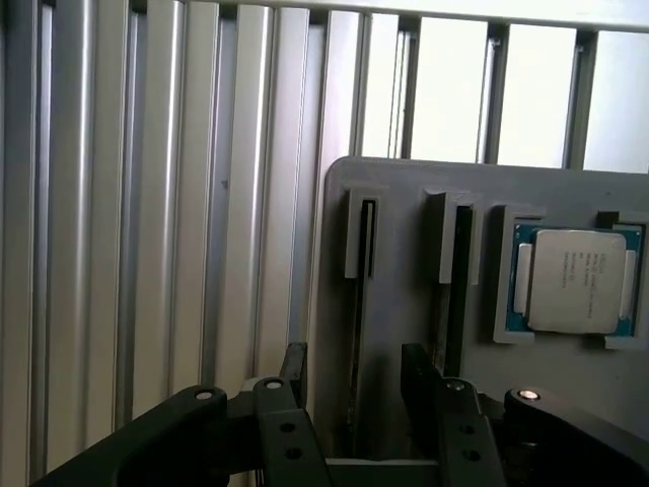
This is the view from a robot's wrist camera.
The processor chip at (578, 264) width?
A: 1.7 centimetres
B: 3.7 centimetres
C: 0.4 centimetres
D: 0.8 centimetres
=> B
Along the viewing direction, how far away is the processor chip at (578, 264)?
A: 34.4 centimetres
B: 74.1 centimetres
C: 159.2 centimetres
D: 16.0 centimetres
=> D
